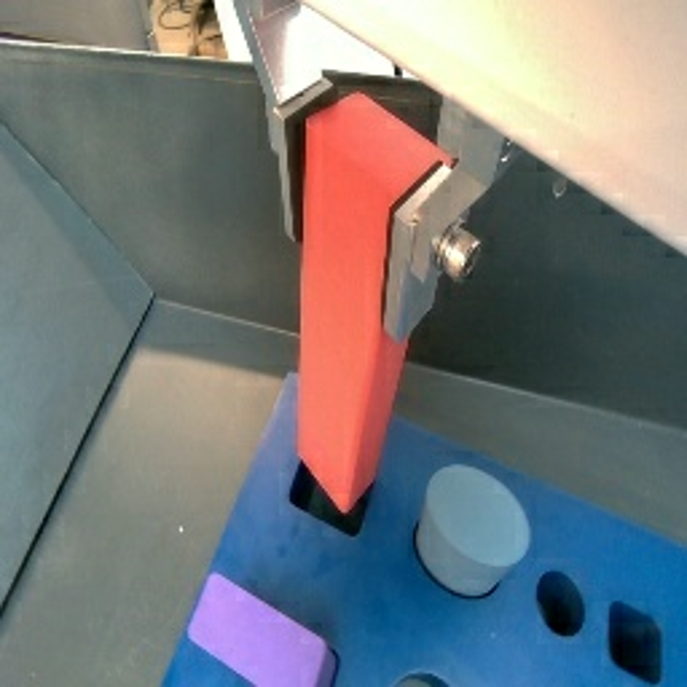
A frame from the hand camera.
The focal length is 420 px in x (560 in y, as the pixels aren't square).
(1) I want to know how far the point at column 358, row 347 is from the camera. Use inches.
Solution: About 5.9 in.
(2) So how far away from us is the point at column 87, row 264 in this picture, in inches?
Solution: About 13.3 in.
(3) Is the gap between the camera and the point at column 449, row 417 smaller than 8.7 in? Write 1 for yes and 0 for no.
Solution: 0
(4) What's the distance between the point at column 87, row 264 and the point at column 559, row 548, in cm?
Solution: Somewhere around 36.2 cm.
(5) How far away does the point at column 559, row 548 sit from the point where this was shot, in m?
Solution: Its depth is about 0.212 m.
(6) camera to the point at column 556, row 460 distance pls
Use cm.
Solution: That's 28.2 cm.
